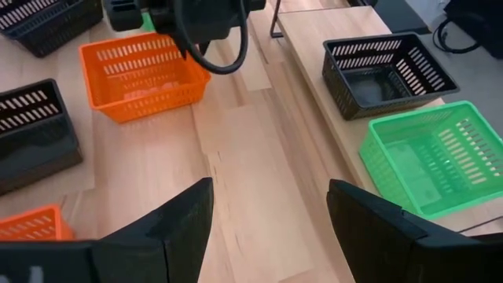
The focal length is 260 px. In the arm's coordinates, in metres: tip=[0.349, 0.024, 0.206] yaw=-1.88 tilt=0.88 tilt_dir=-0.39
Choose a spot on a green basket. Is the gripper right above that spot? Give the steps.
Green basket: pixel (432, 148)
Where the gripper would land: (240, 251)
Gap right in the image ≈ 0.264 m
Gap up in the image ≈ 0.132 m
Image right, in the arm's axes = (cos(yaw), sin(yaw)) = (cos(-1.88), sin(-1.88)) = (-0.304, -0.953)
Image up, in the arm's axes = (-sin(yaw), cos(yaw)) = (0.953, -0.304)
Move = gap right × image right + gap up × image up = 0.264 × (-0.304, -0.953) + 0.132 × (0.953, -0.304) = (0.046, -0.292) m
Goal = tip + move = (0.349, 0.024) + (0.046, -0.292) = (0.395, -0.268) m
Length of the move = √(0.046² + (-0.292)²) = 0.296 m
Lined up (within 0.02 m)? 0.296 ≥ 0.02, so no
